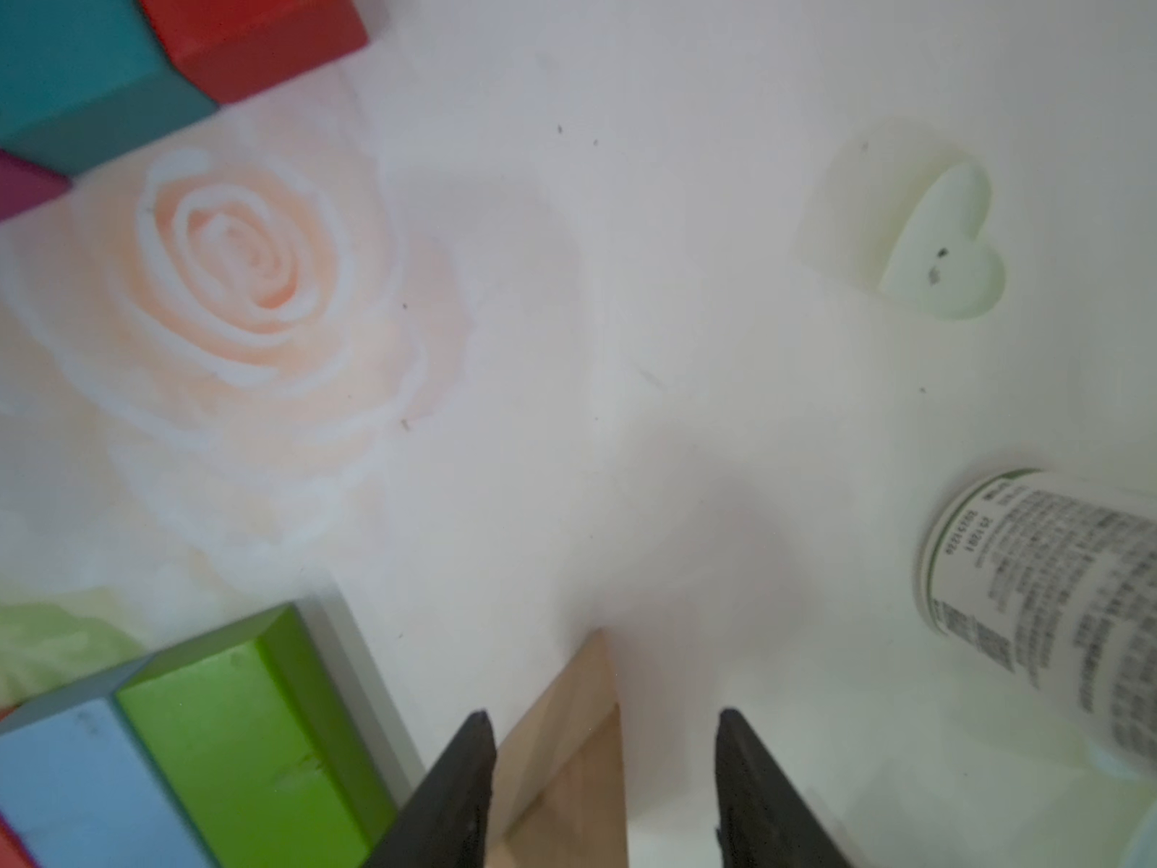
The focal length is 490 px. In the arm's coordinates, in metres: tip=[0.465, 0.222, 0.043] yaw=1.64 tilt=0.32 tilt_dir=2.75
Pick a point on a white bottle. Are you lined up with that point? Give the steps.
White bottle: at (1122, 624)
Spot straight below the gripper: (588, 637)
Error right in the picture ≈ 0.092 m
Error up in the picture ≈ 0.023 m
Picture right, in the arm's axes = (cos(yaw), sin(yaw)) = (cos(1.64), sin(1.64)) = (-0.069, 0.998)
Picture up, in the arm's axes = (-sin(yaw), cos(yaw)) = (-0.998, -0.069)
Move = error right · picture right + error up · picture up = 0.092 · (-0.069, 0.998) + 0.023 · (-0.998, -0.069) = (-0.029, 0.090) m
Goal = tip + move = (0.465, 0.222) + (-0.029, 0.090) = (0.436, 0.312) m
Length of the move = √((-0.029)² + 0.090²) = 0.095 m
Lined up (within 0.02 m)? 0.095 ≥ 0.02, so no
